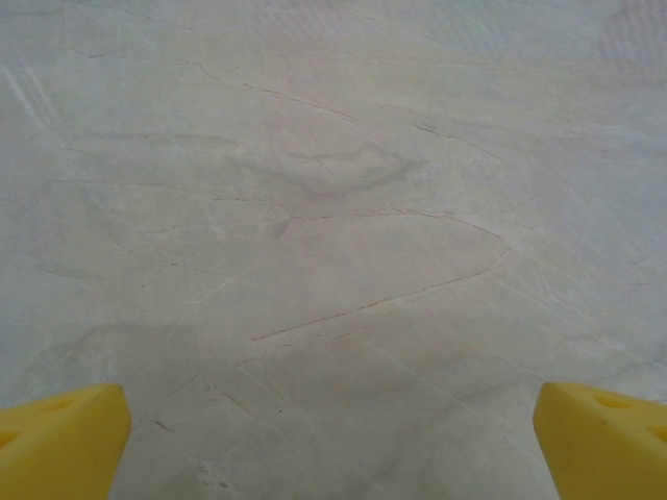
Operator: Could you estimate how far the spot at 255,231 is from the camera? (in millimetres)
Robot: about 178 mm
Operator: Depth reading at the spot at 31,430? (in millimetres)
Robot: about 70 mm
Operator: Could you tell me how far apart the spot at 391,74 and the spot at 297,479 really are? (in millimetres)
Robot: about 231 mm
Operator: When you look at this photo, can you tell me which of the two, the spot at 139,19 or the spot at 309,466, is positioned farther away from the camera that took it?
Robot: the spot at 139,19
